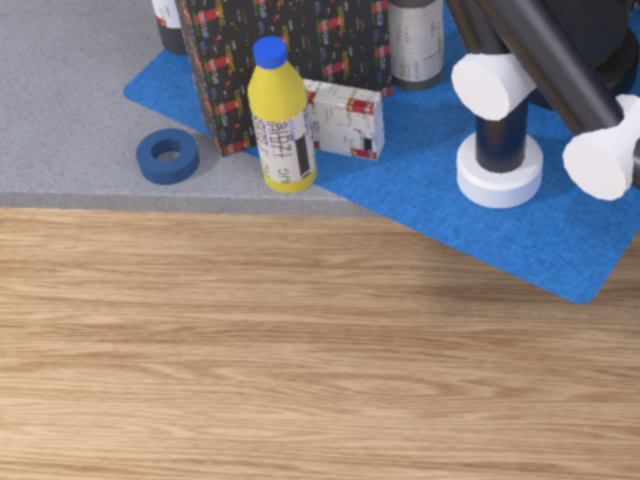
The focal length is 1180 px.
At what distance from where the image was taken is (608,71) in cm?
121.1

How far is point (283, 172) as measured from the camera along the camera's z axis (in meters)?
1.170

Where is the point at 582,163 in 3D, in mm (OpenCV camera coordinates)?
(227, -66, 1018)

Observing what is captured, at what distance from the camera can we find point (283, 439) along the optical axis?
1.809m

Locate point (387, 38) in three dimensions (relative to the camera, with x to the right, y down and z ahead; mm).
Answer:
(69, -205, 1204)

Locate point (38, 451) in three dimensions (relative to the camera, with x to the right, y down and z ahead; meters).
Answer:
(-0.436, 0.327, 1.838)

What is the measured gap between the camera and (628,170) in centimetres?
99.2

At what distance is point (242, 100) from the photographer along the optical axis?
118.6 centimetres

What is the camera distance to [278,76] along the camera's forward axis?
3.569 feet

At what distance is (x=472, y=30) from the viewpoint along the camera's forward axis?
1.022 metres

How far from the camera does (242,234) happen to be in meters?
2.075

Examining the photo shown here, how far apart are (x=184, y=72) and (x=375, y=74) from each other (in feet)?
0.740

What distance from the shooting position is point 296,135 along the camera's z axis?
1.136 m
